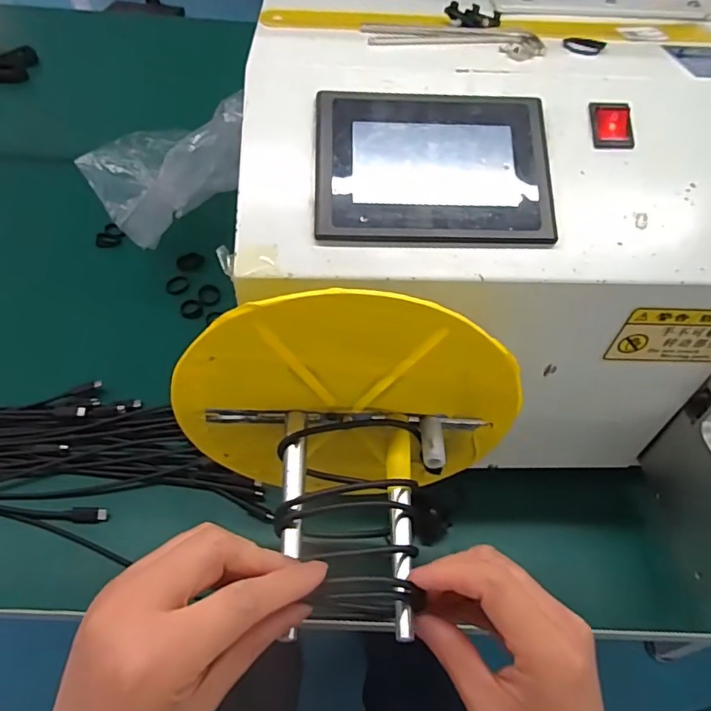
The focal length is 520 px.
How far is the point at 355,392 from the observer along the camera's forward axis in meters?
0.29

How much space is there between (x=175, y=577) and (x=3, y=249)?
42.25 inches

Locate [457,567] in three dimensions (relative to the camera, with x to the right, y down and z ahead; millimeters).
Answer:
(46, 96, 235)

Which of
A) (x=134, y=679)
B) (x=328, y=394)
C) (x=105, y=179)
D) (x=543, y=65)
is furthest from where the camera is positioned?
(x=105, y=179)

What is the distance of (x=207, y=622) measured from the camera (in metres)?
0.19

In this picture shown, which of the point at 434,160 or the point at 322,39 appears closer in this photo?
the point at 434,160

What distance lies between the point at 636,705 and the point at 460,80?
3.917 ft

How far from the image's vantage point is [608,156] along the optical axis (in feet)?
1.05

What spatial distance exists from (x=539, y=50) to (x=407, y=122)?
124 millimetres

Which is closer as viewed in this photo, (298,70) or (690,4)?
(298,70)

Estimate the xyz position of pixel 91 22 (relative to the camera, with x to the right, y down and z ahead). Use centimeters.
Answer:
(-66.8, -84.2, 131.5)

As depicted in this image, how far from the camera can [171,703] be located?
0.596ft

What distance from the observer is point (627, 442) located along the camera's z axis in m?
0.45

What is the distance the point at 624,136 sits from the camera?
32.2 cm

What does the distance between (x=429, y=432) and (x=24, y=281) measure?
3.530 ft

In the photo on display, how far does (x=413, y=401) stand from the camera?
0.30m

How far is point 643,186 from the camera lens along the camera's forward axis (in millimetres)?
315

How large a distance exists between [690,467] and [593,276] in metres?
0.19

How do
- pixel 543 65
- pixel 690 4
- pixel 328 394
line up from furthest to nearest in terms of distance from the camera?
pixel 690 4 → pixel 543 65 → pixel 328 394

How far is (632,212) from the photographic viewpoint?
1.018 feet

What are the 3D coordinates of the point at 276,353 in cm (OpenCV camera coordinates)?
(-4.1, -0.1, 27.0)

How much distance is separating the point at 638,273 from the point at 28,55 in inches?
41.89

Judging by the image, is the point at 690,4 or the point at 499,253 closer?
the point at 499,253
